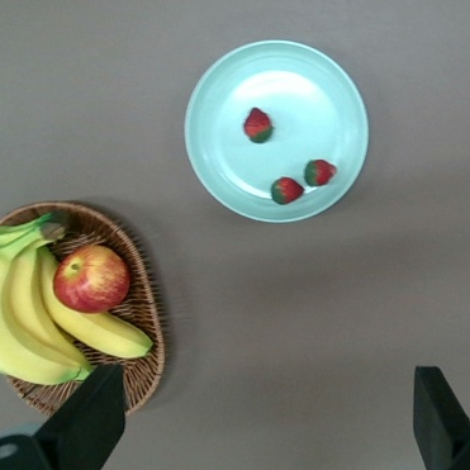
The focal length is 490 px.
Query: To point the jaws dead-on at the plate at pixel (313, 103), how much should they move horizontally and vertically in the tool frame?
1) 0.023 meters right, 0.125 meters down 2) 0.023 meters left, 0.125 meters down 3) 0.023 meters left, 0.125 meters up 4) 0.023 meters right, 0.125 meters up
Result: 4
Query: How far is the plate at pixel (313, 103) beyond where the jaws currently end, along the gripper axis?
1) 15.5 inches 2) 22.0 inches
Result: 1
